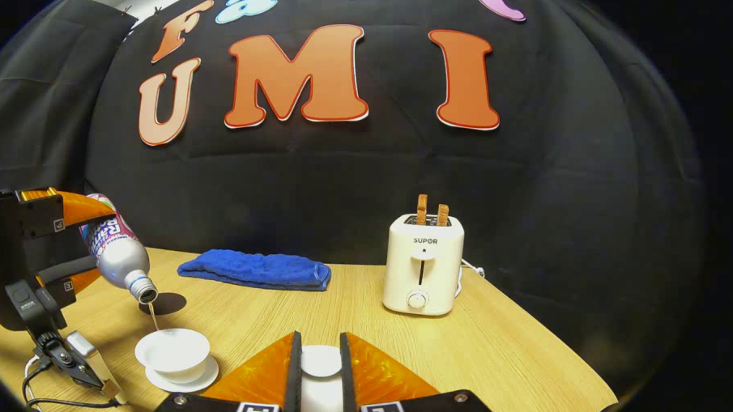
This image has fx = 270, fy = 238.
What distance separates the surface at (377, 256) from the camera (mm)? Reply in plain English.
Looks like 632 millimeters.
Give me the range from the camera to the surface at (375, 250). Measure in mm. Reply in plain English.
Depth: 627 millimeters.
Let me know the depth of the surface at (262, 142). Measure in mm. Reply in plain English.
Depth: 582 millimeters.
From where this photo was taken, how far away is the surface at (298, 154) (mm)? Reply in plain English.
It's about 582 millimeters away.
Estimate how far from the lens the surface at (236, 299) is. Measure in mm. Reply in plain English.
Around 410 millimeters.
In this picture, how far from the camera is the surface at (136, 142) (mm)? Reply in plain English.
Around 586 millimeters.
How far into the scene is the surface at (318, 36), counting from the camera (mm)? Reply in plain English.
Approximately 514 millimeters.
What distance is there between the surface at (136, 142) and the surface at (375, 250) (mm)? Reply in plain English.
That's roughly 866 millimeters.
